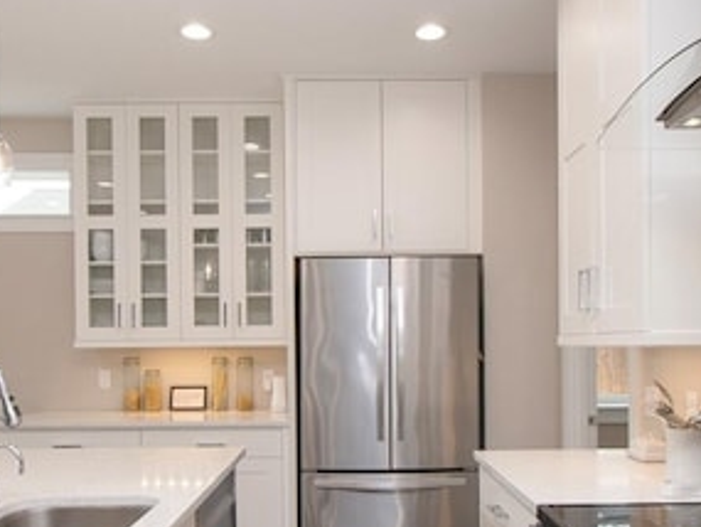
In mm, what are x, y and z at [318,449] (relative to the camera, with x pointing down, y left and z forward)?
(944, 156, 3539)

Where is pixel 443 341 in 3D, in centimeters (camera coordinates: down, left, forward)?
(40, -47, 354)

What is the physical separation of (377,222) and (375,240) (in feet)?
0.30

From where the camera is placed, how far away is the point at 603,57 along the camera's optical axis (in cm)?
220

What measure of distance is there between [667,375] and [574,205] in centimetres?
68

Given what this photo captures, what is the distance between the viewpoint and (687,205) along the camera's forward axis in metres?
1.91

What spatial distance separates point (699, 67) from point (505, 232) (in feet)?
7.84

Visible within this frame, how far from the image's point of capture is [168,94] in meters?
4.12

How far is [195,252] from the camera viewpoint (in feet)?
13.5

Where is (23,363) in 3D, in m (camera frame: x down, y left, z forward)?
(0.62, 1.99, 4.41)

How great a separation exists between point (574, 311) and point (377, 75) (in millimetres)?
1922

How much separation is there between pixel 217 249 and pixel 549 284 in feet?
6.05

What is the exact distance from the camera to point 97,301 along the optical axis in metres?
4.15

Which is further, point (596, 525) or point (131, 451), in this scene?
point (131, 451)

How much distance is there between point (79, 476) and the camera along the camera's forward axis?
2.09m

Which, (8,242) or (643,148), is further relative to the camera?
(8,242)

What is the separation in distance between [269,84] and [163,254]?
1.11m

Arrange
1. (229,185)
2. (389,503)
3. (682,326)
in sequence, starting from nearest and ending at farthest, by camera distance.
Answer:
(682,326)
(389,503)
(229,185)

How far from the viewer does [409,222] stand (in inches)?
148

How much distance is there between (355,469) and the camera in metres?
3.51

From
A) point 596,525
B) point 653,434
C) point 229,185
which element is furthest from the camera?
point 229,185

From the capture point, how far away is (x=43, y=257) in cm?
449

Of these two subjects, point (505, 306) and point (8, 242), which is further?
point (8, 242)
